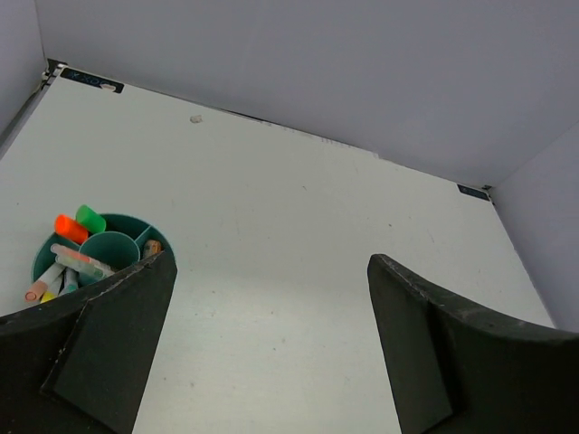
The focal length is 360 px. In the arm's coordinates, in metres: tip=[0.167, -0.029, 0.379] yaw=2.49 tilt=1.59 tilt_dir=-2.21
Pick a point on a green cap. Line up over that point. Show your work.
Green cap: pixel (87, 217)
Where the gripper would land: (157, 424)
Gap right in the picture ≈ -0.135 m
Gap up in the picture ≈ 0.177 m
Picture right, in the arm's axes = (cos(yaw), sin(yaw)) = (cos(2.49), sin(2.49)) = (-0.795, 0.606)
Picture up, in the arm's axes = (-sin(yaw), cos(yaw)) = (-0.606, -0.795)
Move = gap right × picture right + gap up × picture up = -0.135 × (-0.795, 0.606) + 0.177 × (-0.606, -0.795) = (0.000, -0.223) m
New position = tip + move = (0.167, -0.029) + (0.000, -0.223) = (0.167, -0.252) m
Length of the move = √(0.000² + (-0.223)²) = 0.223 m
Lined up before moving (within 0.02 m)? 0.223 ≥ 0.02, so no
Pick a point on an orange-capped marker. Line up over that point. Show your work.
Orange-capped marker: pixel (67, 228)
Where the gripper would land: (157, 424)
Gap right in the picture ≈ -0.150 m
Gap up in the picture ≈ 0.162 m
Picture right, in the arm's axes = (cos(yaw), sin(yaw)) = (cos(2.49), sin(2.49)) = (-0.795, 0.606)
Picture up, in the arm's axes = (-sin(yaw), cos(yaw)) = (-0.606, -0.795)
Move = gap right × picture right + gap up × picture up = -0.150 × (-0.795, 0.606) + 0.162 × (-0.606, -0.795) = (0.021, -0.220) m
New position = tip + move = (0.167, -0.029) + (0.021, -0.220) = (0.188, -0.249) m
Length of the move = √(0.021² + (-0.220)²) = 0.221 m
Lined up before moving (within 0.02 m)? 0.221 ≥ 0.02, so no
